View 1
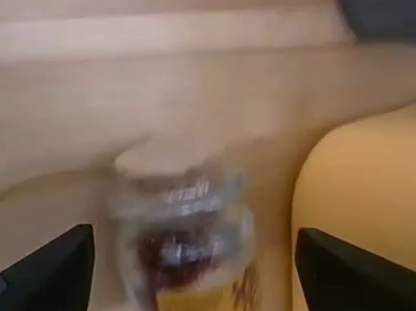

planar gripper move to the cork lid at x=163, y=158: Left by 0.006 m, up by 0.022 m
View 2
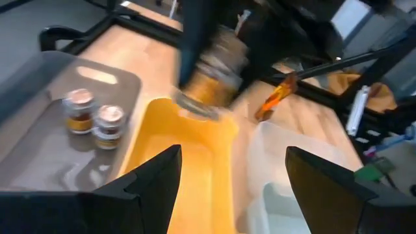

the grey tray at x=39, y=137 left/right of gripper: Left
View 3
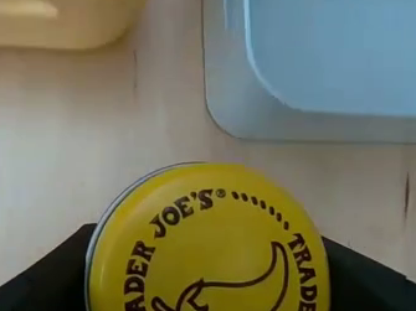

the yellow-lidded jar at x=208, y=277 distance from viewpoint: 0.073 m
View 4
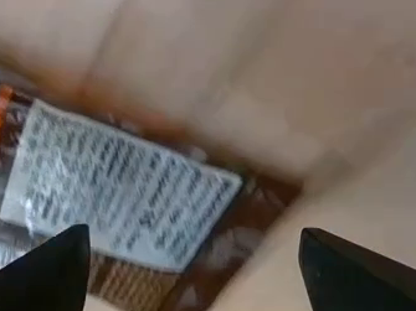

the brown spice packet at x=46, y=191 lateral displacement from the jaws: Left by 0.044 m
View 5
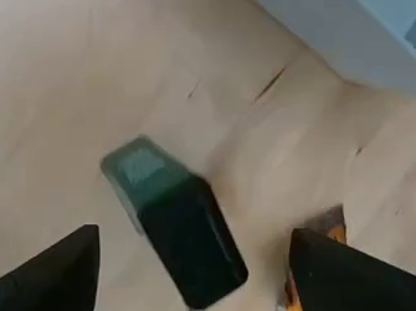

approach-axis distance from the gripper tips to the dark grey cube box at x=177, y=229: 0.043 m
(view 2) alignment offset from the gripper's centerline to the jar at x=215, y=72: Left by 0.007 m, up by 0.037 m
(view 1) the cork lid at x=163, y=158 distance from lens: 0.112 m
